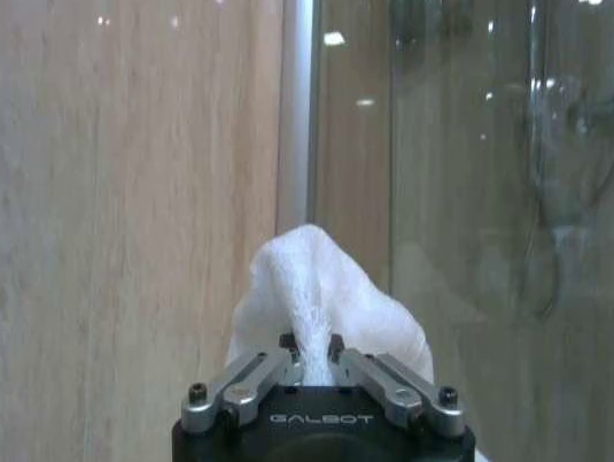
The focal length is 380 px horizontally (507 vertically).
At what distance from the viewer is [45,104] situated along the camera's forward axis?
0.22m

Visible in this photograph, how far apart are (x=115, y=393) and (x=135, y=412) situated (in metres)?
0.02

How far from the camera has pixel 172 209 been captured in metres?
0.32

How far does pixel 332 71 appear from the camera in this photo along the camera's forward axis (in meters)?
0.50

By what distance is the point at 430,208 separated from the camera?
49.1cm

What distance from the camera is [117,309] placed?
0.27m

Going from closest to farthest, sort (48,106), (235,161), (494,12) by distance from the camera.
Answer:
(48,106), (235,161), (494,12)

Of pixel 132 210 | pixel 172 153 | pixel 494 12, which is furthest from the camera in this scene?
pixel 494 12

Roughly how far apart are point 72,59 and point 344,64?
0.34 metres

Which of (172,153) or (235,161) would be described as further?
(235,161)

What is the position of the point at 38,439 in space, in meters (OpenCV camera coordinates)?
(-0.164, 0.095, 0.223)

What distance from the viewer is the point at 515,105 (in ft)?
1.61

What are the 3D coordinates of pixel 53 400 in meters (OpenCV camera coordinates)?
(-0.159, 0.080, 0.230)

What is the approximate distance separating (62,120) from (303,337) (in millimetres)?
180

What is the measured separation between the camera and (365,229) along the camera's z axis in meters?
0.48

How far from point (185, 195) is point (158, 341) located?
96mm

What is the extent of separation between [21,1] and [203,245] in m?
0.19

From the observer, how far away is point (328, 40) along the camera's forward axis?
1.654ft

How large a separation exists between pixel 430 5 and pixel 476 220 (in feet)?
0.70

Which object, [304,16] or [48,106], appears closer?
[48,106]

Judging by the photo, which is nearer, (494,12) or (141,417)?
(141,417)

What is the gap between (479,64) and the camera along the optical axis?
19.35 inches

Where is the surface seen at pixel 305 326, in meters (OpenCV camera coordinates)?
(-0.001, 0.038, 0.199)
